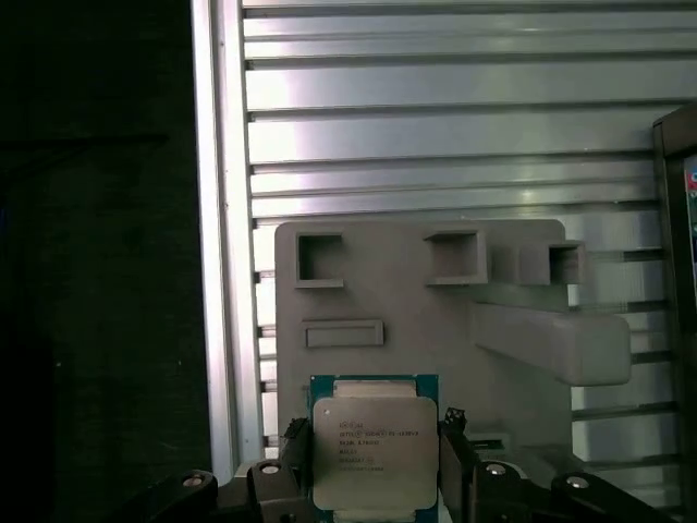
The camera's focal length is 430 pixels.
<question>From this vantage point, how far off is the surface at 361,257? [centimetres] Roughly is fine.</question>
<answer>32</answer>
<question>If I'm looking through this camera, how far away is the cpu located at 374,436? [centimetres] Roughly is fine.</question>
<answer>15</answer>
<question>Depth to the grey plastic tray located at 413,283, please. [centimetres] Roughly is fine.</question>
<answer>32</answer>
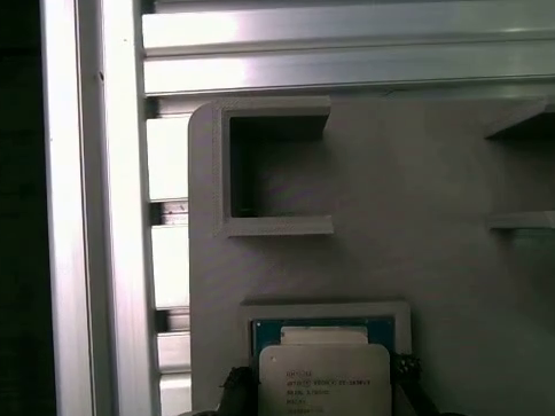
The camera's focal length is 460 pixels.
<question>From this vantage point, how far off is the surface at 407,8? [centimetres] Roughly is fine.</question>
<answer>17</answer>
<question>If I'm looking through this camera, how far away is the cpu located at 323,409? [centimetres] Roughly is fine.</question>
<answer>14</answer>
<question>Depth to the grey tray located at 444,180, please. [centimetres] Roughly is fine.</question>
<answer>16</answer>
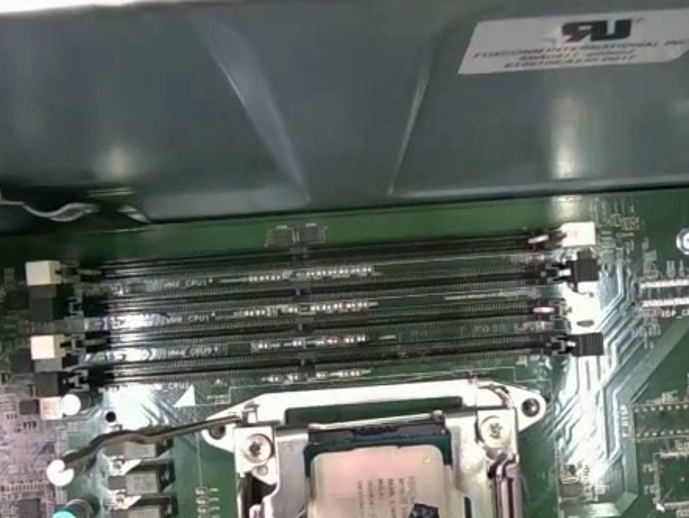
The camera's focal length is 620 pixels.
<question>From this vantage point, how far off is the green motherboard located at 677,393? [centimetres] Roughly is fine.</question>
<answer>18</answer>
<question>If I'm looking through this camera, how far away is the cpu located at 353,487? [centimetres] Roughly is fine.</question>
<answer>17</answer>
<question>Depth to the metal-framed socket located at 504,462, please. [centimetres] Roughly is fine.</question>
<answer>18</answer>
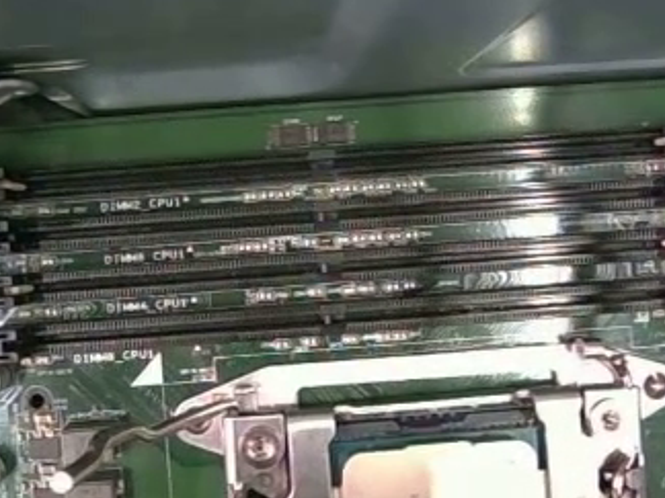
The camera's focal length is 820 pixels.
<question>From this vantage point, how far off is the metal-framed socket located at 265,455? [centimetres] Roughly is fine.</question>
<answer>16</answer>
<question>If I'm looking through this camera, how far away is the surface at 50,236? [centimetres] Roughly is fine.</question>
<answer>16</answer>
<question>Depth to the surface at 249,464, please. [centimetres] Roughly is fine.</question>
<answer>16</answer>
